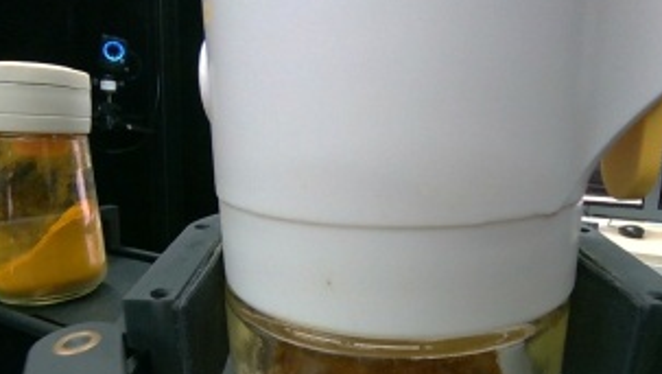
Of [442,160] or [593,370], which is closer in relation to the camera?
[442,160]

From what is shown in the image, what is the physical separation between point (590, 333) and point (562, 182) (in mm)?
33

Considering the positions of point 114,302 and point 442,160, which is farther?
point 114,302

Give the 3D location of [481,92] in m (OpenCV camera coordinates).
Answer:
(0.018, -0.011, 0.056)

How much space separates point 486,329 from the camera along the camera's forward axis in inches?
2.52

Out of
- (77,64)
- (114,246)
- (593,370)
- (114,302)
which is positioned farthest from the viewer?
(77,64)

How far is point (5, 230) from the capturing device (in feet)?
0.80

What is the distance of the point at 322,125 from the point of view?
0.06 metres

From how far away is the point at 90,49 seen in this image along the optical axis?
47.89 inches

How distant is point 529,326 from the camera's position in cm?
6.7

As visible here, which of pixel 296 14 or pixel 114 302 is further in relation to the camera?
pixel 114 302

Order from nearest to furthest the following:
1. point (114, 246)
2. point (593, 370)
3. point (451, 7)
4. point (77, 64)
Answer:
point (451, 7) < point (593, 370) < point (114, 246) < point (77, 64)

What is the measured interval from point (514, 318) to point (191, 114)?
54.64 inches

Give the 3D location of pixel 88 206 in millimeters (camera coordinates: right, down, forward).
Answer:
(-135, 11, 267)

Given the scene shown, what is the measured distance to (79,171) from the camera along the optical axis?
0.860 feet

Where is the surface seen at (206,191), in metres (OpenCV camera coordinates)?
(-0.376, 0.015, 1.450)

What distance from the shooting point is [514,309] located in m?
0.07

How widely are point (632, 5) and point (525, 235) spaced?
0.107ft

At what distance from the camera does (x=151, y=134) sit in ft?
4.25

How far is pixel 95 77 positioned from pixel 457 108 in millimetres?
1340

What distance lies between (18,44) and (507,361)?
1.31 meters

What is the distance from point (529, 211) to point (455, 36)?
0.03m

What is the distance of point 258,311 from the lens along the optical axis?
0.07 metres
